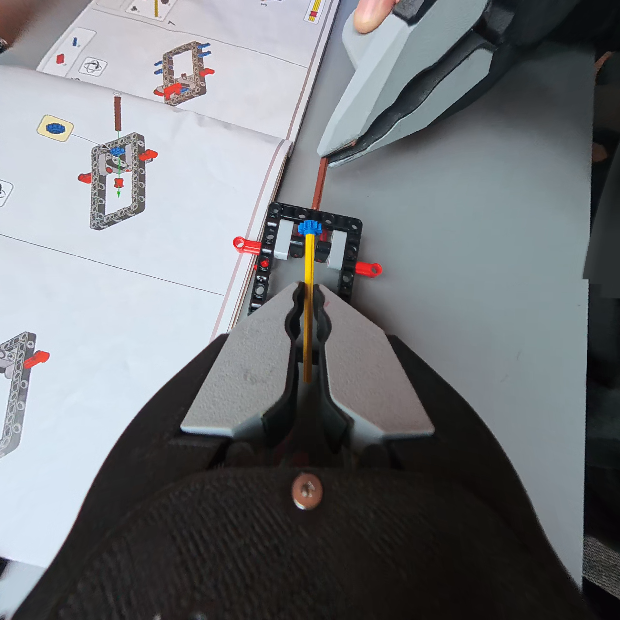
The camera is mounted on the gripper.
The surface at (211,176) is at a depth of 6.9 in.
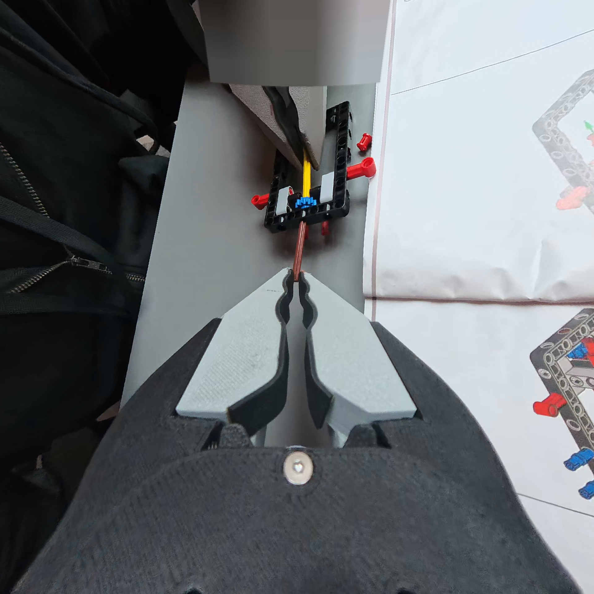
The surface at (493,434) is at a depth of 4.5 in.
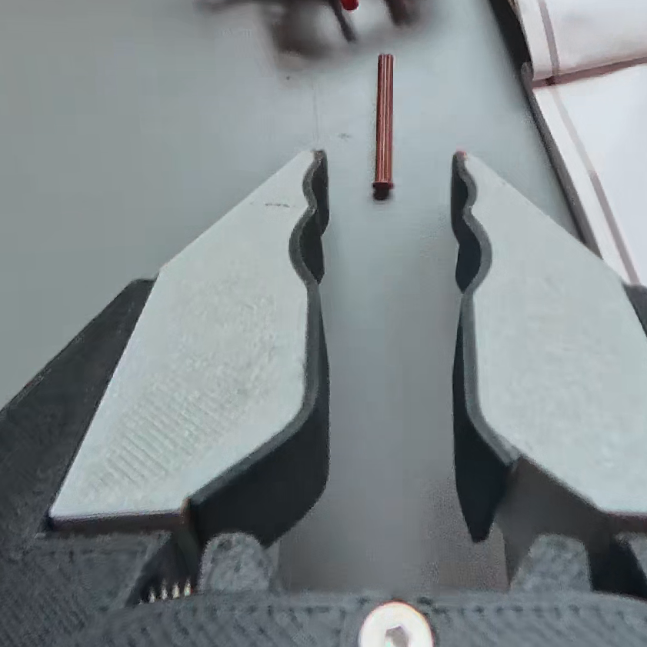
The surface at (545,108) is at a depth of 6.1 in.
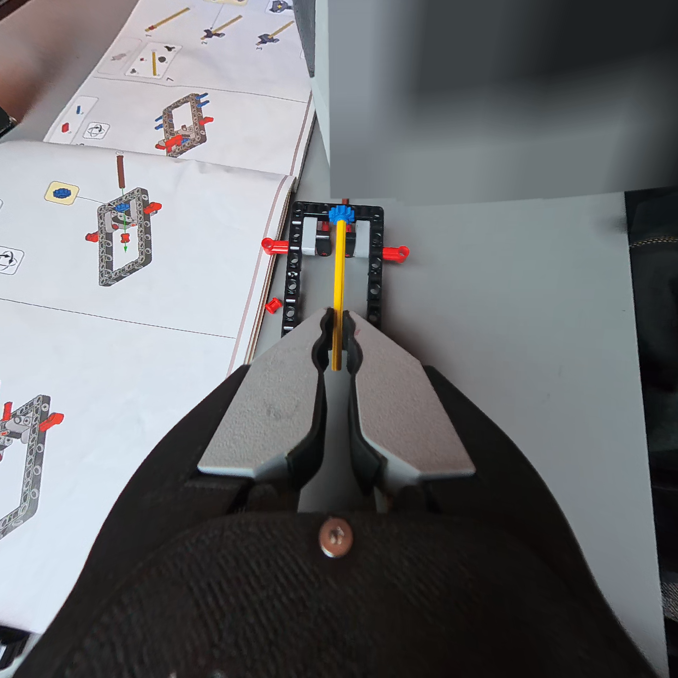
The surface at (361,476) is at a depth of 3.0 in.
